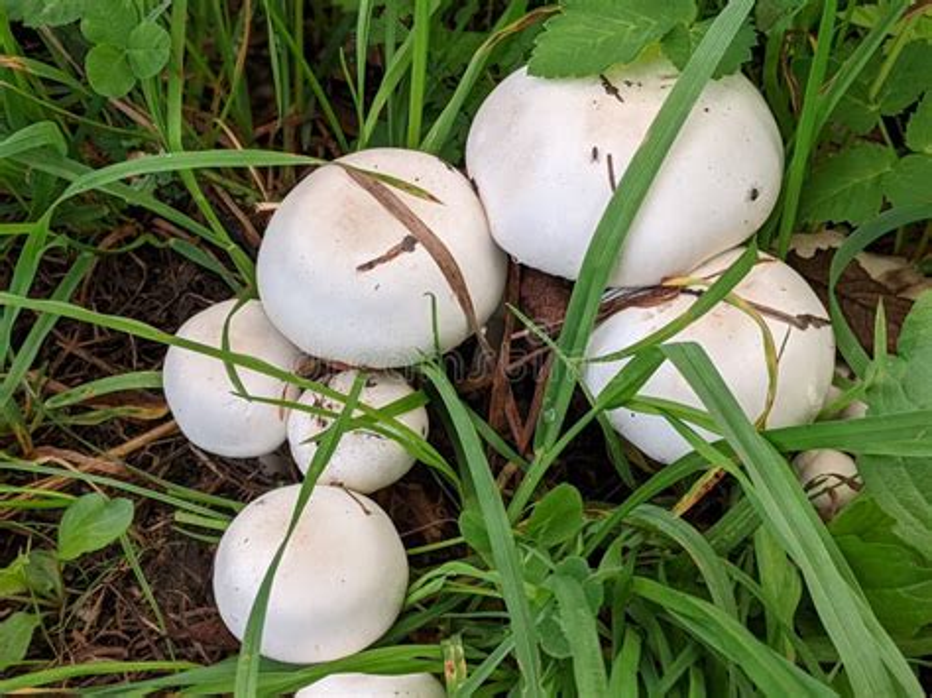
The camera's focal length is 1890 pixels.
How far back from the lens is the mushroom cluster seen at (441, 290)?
approximately 60.0 cm
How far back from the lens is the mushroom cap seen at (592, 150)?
approximately 58.5 cm
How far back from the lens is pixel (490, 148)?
approximately 61.0 cm
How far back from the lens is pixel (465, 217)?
approximately 60.7 cm
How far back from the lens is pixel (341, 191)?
approximately 60.6 cm
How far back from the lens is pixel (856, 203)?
approximately 62.4 cm
